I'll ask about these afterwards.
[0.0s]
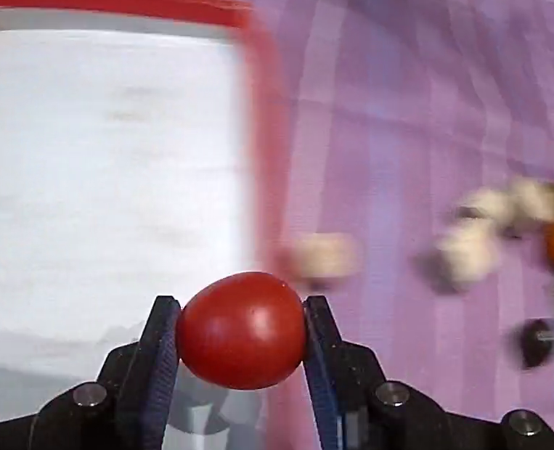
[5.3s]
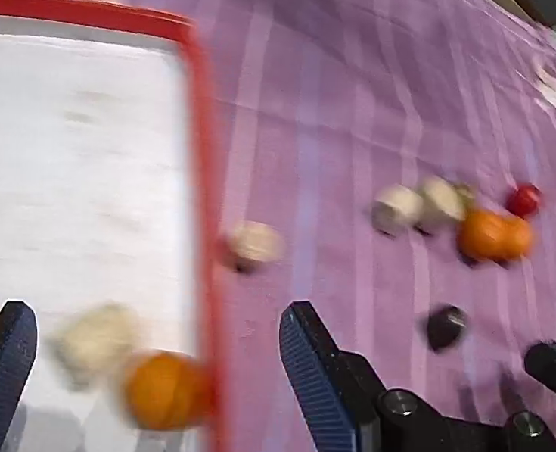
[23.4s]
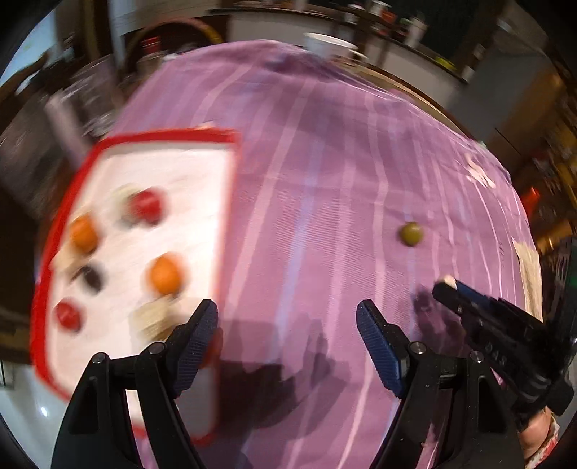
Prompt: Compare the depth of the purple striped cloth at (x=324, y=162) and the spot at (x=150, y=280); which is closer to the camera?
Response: The spot at (x=150, y=280).

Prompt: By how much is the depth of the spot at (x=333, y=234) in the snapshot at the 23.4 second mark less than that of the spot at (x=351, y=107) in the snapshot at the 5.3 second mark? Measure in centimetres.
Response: 11.5cm.

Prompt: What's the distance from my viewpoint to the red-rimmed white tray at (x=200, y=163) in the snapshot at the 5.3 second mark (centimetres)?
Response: Around 24.0cm.

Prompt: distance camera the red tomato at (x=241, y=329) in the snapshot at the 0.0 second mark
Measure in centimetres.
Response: Around 11.0cm.

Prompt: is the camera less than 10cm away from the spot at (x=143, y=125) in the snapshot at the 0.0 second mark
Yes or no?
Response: No.

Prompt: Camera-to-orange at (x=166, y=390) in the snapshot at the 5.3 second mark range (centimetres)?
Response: Around 17.2cm.

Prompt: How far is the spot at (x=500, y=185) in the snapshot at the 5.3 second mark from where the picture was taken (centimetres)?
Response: Around 38.0cm.

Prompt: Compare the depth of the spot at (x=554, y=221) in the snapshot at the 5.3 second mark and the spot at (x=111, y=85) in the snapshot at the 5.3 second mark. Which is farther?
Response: The spot at (x=554, y=221) in the snapshot at the 5.3 second mark.

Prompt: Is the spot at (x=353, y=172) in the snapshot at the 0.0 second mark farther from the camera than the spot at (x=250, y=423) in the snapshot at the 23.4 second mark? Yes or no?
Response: Yes.

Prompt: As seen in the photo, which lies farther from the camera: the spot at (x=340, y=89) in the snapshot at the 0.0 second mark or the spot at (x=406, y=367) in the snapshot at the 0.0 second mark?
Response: The spot at (x=340, y=89) in the snapshot at the 0.0 second mark.

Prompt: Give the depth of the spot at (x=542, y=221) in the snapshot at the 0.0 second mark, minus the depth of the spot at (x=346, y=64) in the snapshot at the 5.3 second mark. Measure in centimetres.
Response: -13.0cm.

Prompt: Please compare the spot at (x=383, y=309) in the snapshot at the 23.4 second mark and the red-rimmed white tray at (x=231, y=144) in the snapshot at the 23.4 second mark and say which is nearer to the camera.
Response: The spot at (x=383, y=309) in the snapshot at the 23.4 second mark.

